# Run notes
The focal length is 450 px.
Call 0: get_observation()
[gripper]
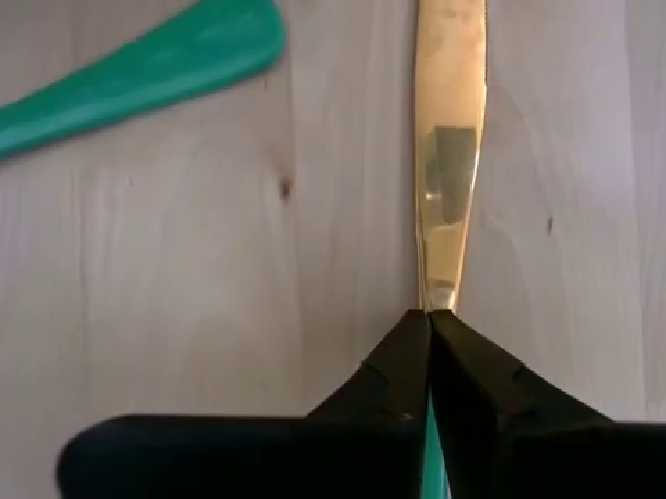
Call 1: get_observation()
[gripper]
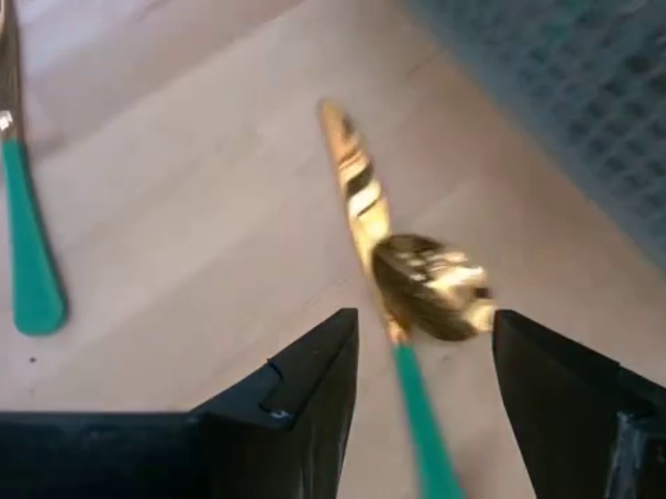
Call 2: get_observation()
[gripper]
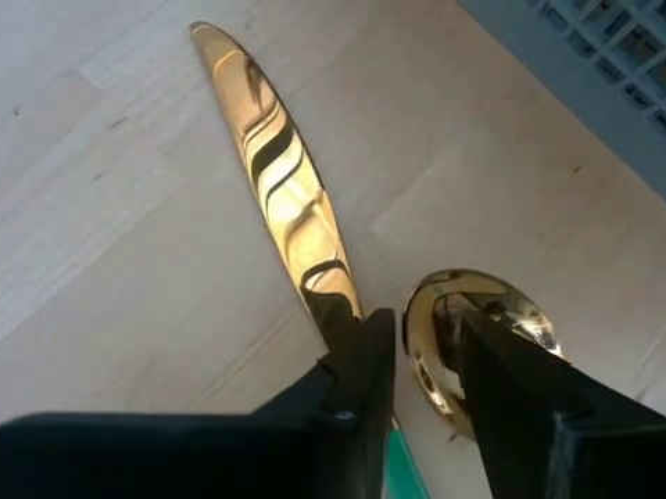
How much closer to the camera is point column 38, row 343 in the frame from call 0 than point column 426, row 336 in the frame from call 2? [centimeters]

2.8 cm

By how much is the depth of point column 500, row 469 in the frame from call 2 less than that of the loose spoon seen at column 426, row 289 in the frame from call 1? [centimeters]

12.0 cm

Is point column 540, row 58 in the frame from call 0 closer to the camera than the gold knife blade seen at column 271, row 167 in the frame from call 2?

yep

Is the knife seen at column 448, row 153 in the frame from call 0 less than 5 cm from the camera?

nope

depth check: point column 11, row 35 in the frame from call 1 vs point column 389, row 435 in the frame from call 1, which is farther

point column 11, row 35 in the frame from call 1

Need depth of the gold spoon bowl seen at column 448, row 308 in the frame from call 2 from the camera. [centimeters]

around 12.3 cm

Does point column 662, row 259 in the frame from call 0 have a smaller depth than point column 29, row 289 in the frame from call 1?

yep

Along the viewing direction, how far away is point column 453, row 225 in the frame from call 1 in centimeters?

around 21.7 cm

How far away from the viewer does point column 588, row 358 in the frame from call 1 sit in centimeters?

around 7.4 cm

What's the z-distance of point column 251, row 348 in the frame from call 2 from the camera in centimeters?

around 12.4 cm

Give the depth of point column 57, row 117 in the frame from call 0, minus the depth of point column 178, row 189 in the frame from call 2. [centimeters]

-3.8 cm

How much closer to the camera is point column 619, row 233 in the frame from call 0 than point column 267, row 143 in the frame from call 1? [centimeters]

12.3 cm

